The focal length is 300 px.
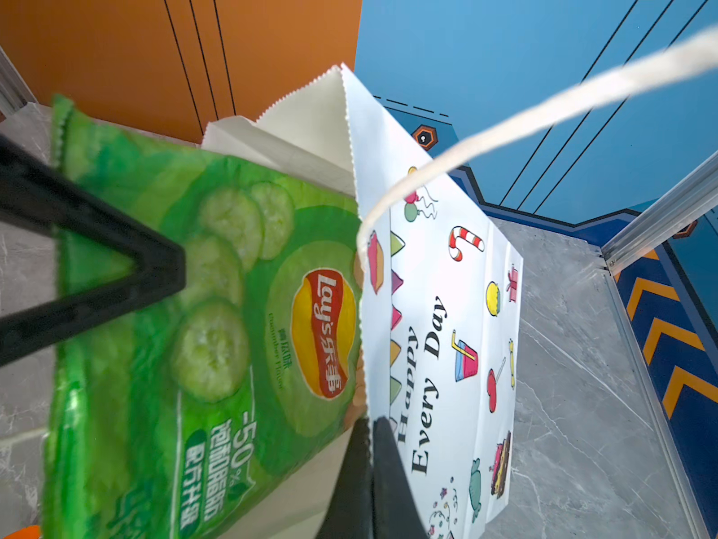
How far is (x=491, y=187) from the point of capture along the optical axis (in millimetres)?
569

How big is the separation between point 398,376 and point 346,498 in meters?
0.065

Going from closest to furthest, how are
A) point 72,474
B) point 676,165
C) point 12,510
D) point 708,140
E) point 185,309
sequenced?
point 72,474, point 185,309, point 12,510, point 708,140, point 676,165

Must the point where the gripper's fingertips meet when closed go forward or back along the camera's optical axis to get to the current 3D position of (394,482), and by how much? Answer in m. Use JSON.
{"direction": "back", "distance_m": 0.026}

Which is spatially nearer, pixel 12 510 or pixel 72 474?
pixel 72 474

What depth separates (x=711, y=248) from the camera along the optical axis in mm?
460

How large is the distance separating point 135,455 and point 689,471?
2.277 feet

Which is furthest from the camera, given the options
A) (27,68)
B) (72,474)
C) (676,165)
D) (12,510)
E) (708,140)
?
(27,68)

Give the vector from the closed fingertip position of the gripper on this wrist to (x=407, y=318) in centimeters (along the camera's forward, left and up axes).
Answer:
(4.1, -1.9, 2.7)

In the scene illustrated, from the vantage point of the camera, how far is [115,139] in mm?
105

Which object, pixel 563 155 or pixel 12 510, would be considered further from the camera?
pixel 563 155

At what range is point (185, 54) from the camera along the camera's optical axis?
0.481m

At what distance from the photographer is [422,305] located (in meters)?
0.150

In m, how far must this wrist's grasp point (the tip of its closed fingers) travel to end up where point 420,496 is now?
0.065

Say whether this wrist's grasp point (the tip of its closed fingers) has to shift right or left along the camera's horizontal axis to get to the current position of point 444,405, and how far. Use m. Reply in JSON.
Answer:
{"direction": "right", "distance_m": 0.042}

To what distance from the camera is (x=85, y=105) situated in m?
0.585

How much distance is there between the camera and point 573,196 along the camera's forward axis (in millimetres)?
550

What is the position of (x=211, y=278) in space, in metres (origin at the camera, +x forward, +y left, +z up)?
(0.127, 0.060, -0.003)

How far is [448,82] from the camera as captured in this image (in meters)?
0.443

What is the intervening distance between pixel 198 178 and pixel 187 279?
0.131 ft

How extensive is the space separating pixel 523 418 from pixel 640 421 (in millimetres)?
183

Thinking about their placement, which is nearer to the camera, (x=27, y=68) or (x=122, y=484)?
(x=122, y=484)

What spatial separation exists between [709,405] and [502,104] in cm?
51.7

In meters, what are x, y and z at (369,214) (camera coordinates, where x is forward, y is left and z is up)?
(0.105, -0.004, 0.018)

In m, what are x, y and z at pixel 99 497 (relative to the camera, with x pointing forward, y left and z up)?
(0.092, 0.074, -0.061)

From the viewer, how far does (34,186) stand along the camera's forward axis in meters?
0.077

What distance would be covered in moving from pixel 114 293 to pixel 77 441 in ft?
0.128
